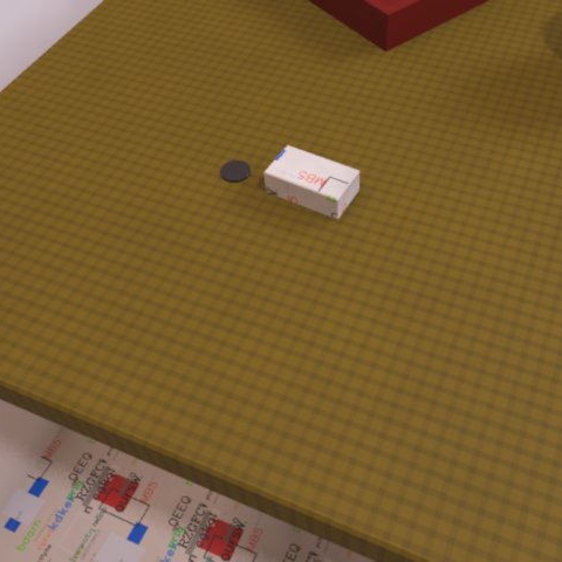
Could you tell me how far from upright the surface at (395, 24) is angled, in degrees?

0

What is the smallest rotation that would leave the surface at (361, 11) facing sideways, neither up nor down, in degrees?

0

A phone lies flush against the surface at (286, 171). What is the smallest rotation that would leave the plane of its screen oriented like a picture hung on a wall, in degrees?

89

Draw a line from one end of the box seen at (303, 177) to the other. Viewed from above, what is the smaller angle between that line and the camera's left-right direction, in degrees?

31

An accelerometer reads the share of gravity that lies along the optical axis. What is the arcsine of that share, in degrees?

52

